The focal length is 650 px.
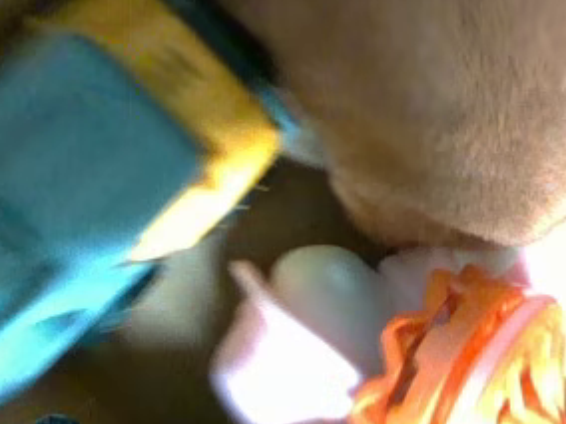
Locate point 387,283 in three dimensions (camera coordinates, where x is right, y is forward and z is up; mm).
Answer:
(26, 157, -18)

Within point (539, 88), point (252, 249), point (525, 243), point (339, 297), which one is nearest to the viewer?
point (539, 88)

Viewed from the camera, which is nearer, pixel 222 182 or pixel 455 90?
pixel 455 90

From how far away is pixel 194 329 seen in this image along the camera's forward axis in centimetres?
19.0

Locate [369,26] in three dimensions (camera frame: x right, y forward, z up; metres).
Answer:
(0.014, 0.105, 0.030)

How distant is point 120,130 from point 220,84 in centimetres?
2.1

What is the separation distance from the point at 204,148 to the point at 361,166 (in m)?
0.030

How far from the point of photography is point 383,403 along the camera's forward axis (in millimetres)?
119

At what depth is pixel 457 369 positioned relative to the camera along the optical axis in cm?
11.4

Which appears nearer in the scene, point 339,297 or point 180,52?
point 180,52

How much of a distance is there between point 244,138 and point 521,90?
0.053 meters

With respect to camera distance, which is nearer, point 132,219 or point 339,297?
point 132,219

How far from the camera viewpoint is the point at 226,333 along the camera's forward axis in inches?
7.46

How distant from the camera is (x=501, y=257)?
0.135 metres

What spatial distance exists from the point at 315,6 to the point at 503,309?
63 mm

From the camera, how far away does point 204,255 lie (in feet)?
0.607

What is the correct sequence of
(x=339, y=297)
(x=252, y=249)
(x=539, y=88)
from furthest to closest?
(x=252, y=249) > (x=339, y=297) > (x=539, y=88)

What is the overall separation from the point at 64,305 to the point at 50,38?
0.050 meters

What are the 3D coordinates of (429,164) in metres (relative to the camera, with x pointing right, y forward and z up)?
(0.027, 0.116, 0.009)

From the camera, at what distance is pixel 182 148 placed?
0.392ft

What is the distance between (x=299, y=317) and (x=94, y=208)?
5.7 centimetres

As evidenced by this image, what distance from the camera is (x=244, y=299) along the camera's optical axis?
0.187 meters

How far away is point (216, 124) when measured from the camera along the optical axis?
125 mm
